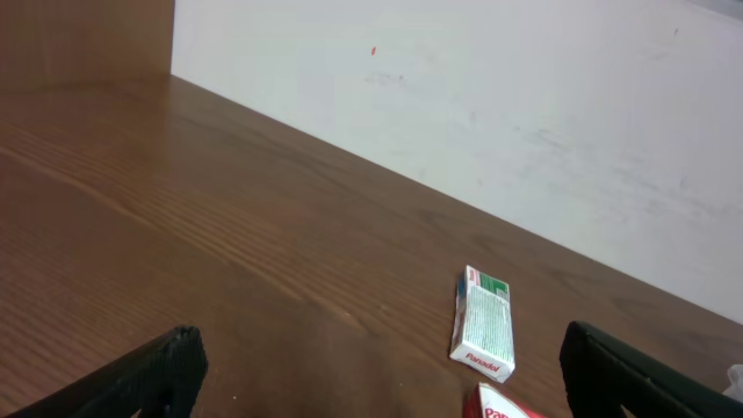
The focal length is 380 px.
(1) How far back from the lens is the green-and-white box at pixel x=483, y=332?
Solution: 32.7 centimeters
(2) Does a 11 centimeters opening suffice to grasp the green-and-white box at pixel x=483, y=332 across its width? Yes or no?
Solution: yes
